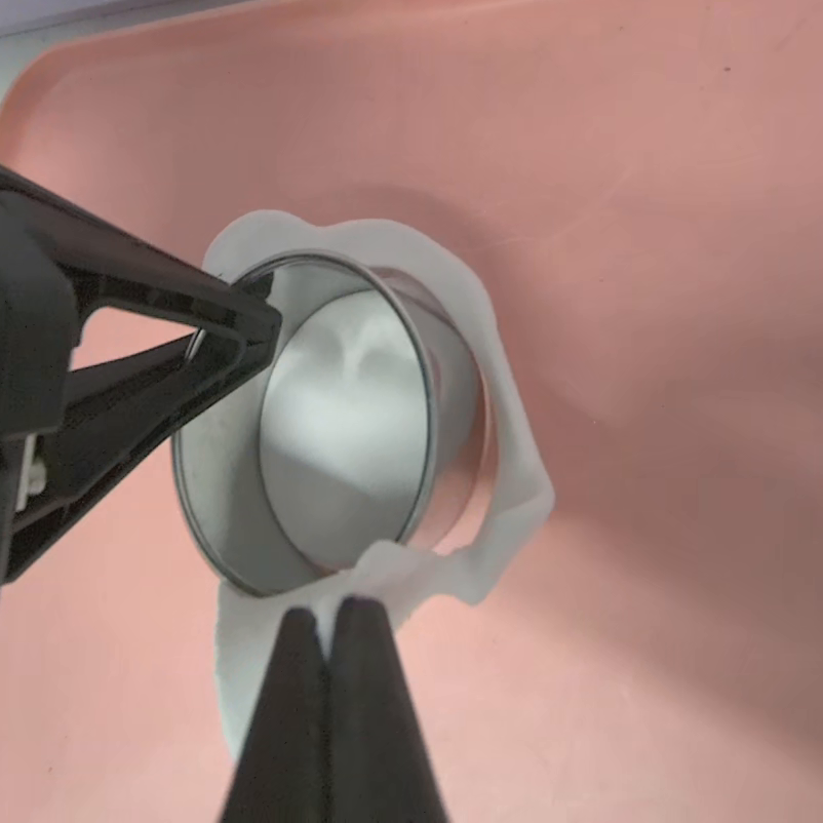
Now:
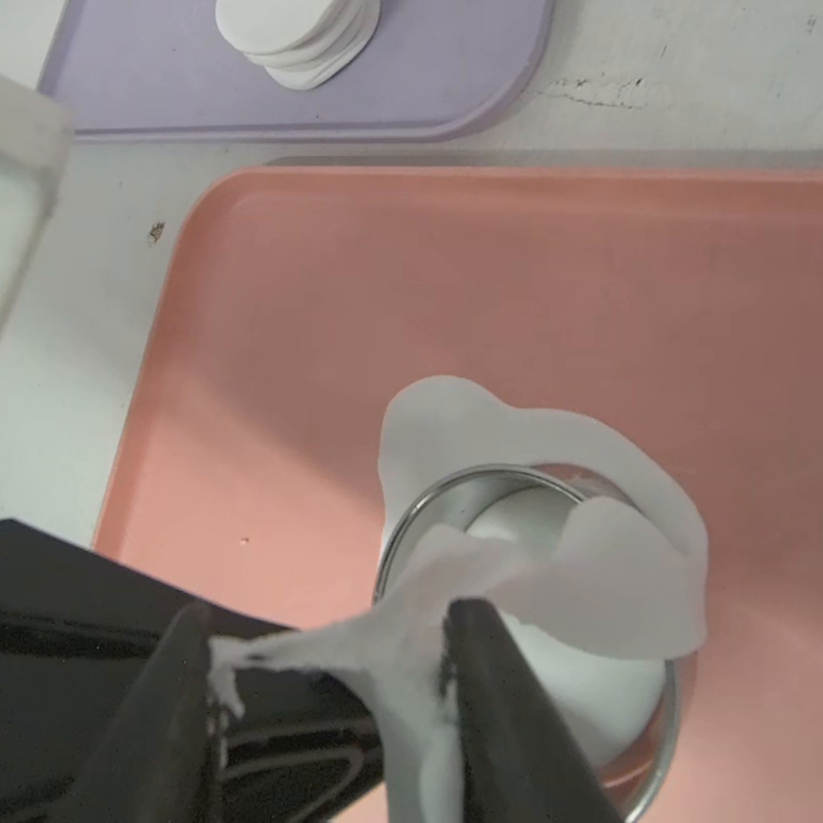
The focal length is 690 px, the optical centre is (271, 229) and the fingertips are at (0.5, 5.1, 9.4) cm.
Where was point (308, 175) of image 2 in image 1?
[119, 40]
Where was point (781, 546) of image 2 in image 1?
[556, 300]
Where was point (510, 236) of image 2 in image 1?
[311, 61]
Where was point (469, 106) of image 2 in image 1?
out of view
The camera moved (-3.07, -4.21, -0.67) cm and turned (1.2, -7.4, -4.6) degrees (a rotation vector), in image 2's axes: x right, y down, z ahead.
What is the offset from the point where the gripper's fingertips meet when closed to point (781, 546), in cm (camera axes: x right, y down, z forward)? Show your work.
Same point in image 1: (556, 300)
Lens distortion: small, but non-square pixels can throw off triangulation
Depth ≈ 15.3 cm
Right of the camera ≈ 11.3 cm
Down from the camera ≈ 6.6 cm
From the fingertips = (right, down, depth) − fingertips = (11.3, 6.6, 15.3) − (0.5, 5.1, 9.4) = (10.8, 1.5, 5.9) cm
Would the fingertips close on that exact spot? no
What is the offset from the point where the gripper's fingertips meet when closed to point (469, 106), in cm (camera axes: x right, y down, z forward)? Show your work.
Same point in image 1: out of view, so can't triangulate
Depth ≈ 23.4 cm
Right of the camera ≈ 6.7 cm
Down from the camera ≈ -3.9 cm
From the fingertips = (right, down, depth) − fingertips = (6.7, -3.9, 23.4) − (0.5, 5.1, 9.4) = (6.2, -9.0, 14.0) cm
Would the fingertips close on that exact spot? no
